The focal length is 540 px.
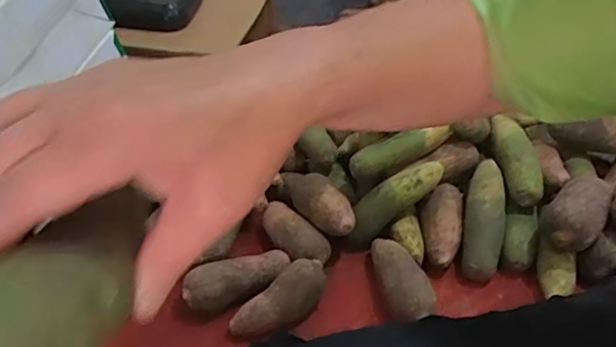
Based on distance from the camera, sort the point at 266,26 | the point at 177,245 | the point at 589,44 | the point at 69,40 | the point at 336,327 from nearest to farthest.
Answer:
the point at 177,245 → the point at 589,44 → the point at 69,40 → the point at 336,327 → the point at 266,26

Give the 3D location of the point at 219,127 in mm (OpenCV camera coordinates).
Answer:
(-33, -17, 201)

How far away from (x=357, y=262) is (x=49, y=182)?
0.750 m

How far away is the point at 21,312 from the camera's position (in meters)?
0.170

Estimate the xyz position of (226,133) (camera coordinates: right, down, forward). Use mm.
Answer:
(-31, -15, 203)

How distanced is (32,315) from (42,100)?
0.083 metres

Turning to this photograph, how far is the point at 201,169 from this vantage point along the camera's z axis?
0.661 feet

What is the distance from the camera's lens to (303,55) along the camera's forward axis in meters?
0.238

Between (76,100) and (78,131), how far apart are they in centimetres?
2.0

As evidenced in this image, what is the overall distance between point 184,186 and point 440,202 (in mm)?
727

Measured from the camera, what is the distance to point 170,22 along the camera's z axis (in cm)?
116.8

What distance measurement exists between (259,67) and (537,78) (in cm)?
16.1

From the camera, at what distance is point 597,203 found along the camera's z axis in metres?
0.780

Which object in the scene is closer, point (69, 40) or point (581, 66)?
point (581, 66)

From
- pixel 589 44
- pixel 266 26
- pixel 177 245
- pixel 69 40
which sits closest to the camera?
pixel 177 245

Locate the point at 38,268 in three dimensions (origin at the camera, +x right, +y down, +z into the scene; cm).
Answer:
(-9.1, 3.2, 18.2)

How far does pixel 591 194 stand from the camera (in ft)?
2.602

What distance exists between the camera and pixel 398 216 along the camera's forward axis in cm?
88.5

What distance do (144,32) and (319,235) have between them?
24.39 inches

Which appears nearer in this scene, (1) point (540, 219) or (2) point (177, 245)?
(2) point (177, 245)

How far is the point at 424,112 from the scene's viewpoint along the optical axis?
0.312m

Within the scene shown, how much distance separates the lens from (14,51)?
0.675 metres

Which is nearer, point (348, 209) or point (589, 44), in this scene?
point (589, 44)
